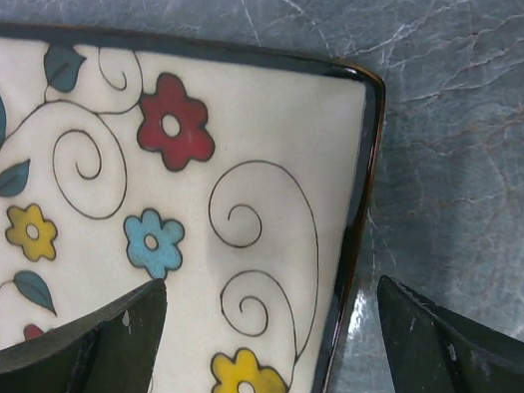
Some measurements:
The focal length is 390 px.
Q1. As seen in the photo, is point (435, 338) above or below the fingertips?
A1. below

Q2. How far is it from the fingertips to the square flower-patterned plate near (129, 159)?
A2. 9.0 centimetres

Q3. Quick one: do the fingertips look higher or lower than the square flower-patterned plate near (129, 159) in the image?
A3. lower

